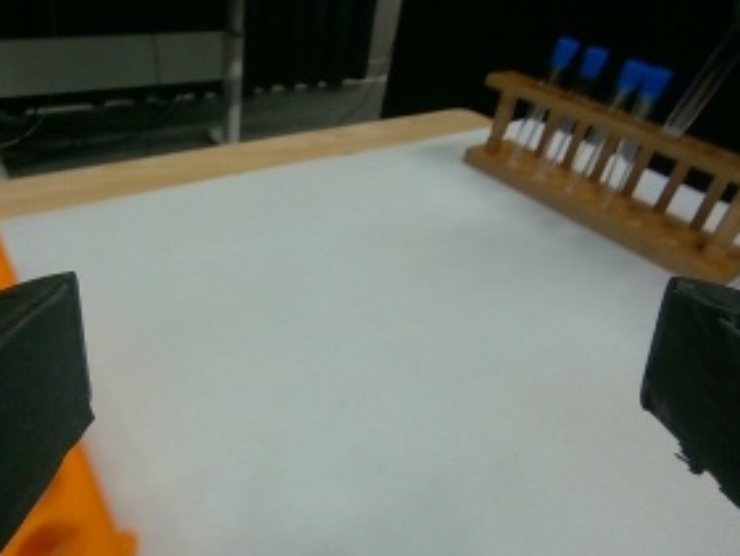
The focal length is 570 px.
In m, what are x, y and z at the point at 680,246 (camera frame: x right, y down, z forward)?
(0.236, -0.024, 0.461)

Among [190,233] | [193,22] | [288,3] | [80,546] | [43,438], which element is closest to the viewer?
[43,438]

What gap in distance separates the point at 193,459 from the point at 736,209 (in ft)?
1.325

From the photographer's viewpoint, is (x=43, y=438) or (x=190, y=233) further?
(x=190, y=233)

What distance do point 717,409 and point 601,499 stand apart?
21.4 centimetres

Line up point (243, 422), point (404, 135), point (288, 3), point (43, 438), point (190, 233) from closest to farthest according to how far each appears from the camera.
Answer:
point (43, 438) → point (243, 422) → point (190, 233) → point (404, 135) → point (288, 3)

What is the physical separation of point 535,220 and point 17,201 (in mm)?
414

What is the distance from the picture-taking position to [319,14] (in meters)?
2.458

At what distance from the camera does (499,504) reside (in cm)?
25.5

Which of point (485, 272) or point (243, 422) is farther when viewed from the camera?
point (485, 272)

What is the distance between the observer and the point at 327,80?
8.851ft

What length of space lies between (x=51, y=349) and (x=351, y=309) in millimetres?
277

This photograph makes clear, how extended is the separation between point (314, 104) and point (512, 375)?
2350 mm

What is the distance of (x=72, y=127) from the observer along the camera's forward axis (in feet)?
6.224

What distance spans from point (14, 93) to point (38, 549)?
5.578ft

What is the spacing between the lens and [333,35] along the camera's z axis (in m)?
2.559

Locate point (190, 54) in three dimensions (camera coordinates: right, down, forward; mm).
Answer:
(-565, -707, 1749)

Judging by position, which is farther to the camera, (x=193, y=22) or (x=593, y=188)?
(x=193, y=22)

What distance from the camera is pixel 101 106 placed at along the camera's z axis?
2058 millimetres

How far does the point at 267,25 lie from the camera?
231.4 cm

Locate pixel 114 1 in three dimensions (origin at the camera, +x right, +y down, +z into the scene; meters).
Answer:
(-0.795, -0.862, 1.697)

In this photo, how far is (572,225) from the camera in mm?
493

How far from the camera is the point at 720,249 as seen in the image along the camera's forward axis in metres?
0.448
